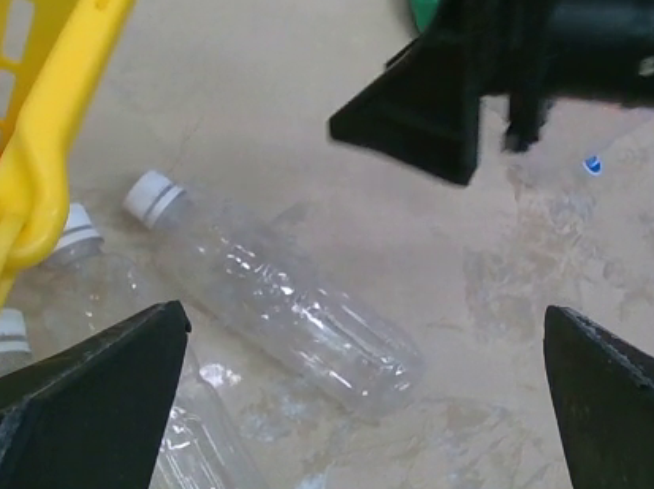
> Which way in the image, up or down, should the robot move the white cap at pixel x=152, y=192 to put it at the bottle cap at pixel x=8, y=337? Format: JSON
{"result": "down"}
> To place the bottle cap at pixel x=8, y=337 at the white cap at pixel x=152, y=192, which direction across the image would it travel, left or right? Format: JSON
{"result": "right"}
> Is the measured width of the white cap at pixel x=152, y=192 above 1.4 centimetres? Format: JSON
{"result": true}
